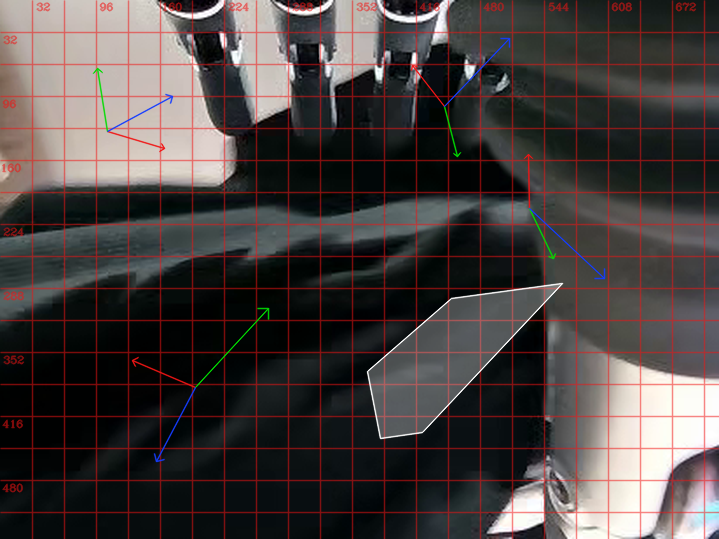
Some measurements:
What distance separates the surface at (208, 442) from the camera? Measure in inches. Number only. 4.4
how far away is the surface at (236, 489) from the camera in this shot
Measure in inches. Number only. 4.3
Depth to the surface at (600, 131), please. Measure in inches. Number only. 2.6
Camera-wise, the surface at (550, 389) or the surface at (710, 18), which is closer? surface at (710, 18)
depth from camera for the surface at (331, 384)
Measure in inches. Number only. 4.8
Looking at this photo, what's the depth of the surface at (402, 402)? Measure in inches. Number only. 4.9
